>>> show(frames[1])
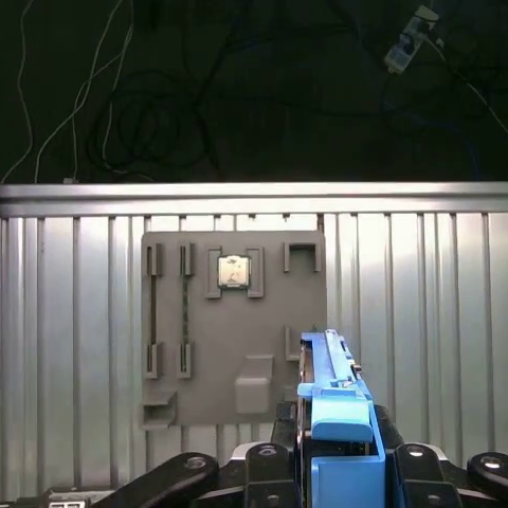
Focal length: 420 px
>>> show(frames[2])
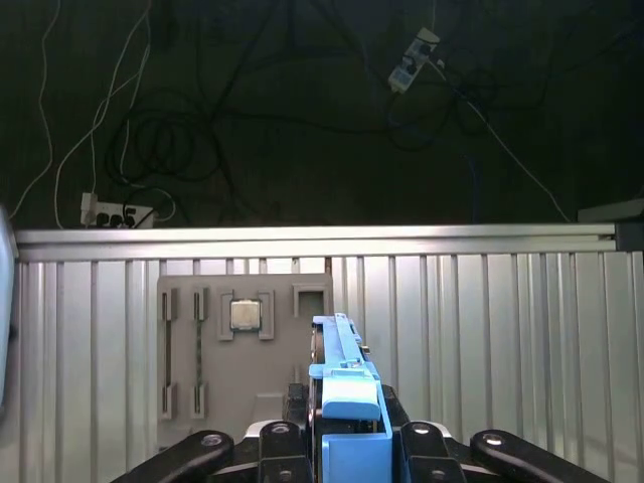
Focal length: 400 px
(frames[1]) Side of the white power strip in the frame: right.
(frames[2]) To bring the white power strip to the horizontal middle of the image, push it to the right.
